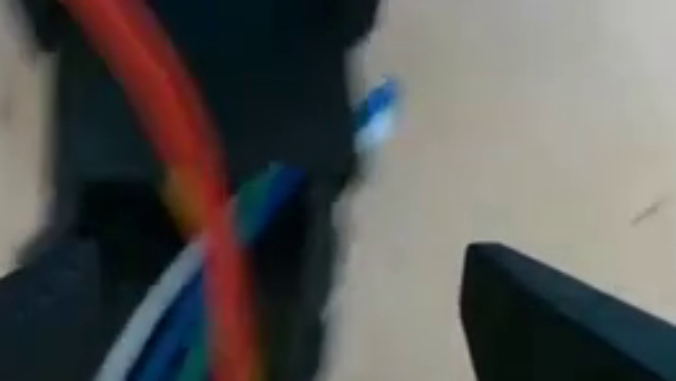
deeper object, pixel (x=78, y=358) vs pixel (x=641, y=224): pixel (x=641, y=224)
pixel (x=275, y=11) depth estimate (cm): 14.2
pixel (x=387, y=286) depth estimate (cm): 16.6
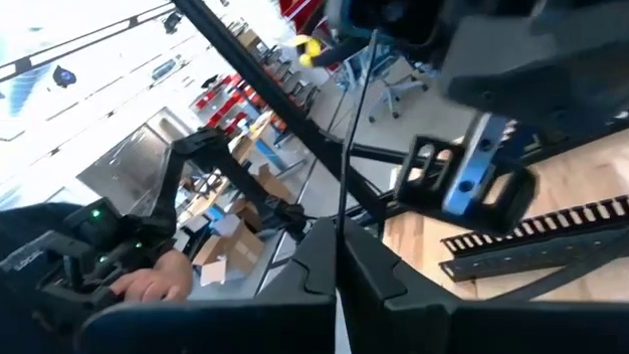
deeper object, pixel (x=453, y=159) vs pixel (x=167, y=79): pixel (x=167, y=79)
pixel (x=609, y=57) depth estimate (cm): 9.2
pixel (x=118, y=46) depth estimate (cm): 375.8
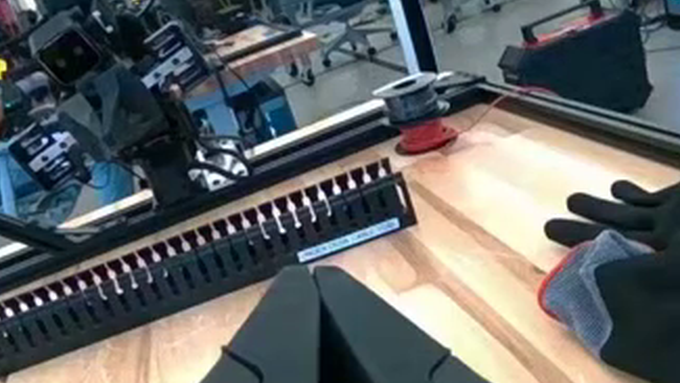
deeper object, pixel (x=379, y=141) vs pixel (x=528, y=57): pixel (x=528, y=57)
pixel (x=440, y=15) depth estimate (cm): 494.5
pixel (x=116, y=74) depth estimate (cm): 54.5
